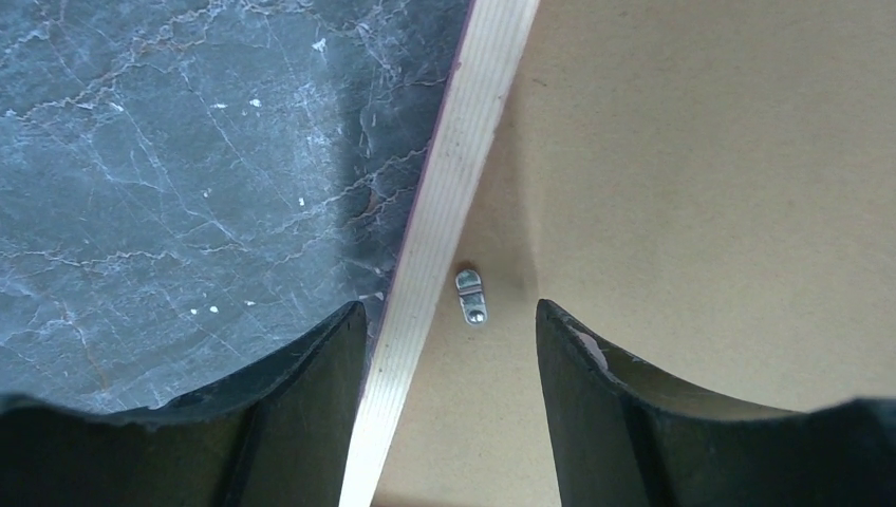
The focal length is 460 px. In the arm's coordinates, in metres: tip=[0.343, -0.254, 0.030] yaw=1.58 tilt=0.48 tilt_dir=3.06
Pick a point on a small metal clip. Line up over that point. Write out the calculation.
Small metal clip: pixel (468, 280)
Going straight down, the gripper lands at: (447, 289)
Gap right in the image: about 0.008 m
Gap up in the image: about 0.005 m
Image right, in the arm's axes = (cos(yaw), sin(yaw)) = (cos(1.58), sin(1.58)) = (-0.009, 1.000)
Image up, in the arm's axes = (-sin(yaw), cos(yaw)) = (-1.000, -0.009)
Move = gap right * image right + gap up * image up = 0.008 * (-0.009, 1.000) + 0.005 * (-1.000, -0.009) = (-0.005, 0.008) m
Goal = tip + move = (0.343, -0.254) + (-0.005, 0.008) = (0.338, -0.246) m
Length of the move = sqrt((-0.005)^2 + 0.008^2) = 0.009 m
Lined up before the move (within 0.02 m)? 0.009 < 0.02, so yes
